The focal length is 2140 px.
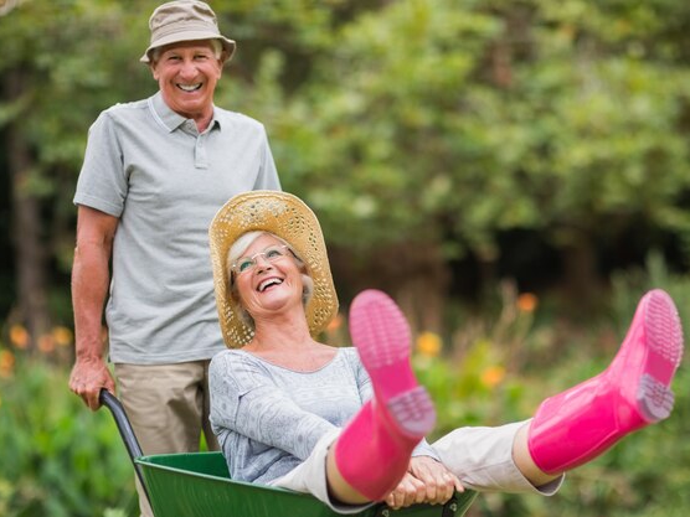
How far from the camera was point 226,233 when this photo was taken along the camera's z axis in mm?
5150

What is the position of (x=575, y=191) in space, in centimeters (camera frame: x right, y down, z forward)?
(176, -51, 1637)

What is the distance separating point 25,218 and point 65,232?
1.60m

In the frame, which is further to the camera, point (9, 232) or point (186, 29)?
point (9, 232)

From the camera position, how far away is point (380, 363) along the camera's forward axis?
149 inches

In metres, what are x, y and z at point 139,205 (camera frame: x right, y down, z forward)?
(-0.54, -0.14, 5.60)

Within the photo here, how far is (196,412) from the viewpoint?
5.80 meters

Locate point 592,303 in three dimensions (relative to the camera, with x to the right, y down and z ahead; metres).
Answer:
(2.79, 0.50, 24.11)

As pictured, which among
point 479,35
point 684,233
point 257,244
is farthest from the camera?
point 684,233

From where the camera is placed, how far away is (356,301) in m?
3.84

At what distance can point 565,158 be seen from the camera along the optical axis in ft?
48.5

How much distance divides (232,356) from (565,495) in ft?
19.8

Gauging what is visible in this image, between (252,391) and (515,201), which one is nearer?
(252,391)

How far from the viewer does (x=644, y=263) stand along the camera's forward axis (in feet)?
91.1

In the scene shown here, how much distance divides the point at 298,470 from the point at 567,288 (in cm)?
2200

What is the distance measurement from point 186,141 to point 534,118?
32.8ft

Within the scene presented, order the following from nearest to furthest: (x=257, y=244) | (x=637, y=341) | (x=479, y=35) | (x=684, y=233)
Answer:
(x=637, y=341) → (x=257, y=244) → (x=479, y=35) → (x=684, y=233)

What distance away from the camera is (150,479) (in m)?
4.72

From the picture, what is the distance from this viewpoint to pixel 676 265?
87.2ft

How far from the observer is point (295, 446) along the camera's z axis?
447cm

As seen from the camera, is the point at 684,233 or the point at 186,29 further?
the point at 684,233

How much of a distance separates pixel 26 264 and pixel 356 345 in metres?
15.0

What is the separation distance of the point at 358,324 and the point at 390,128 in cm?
1104
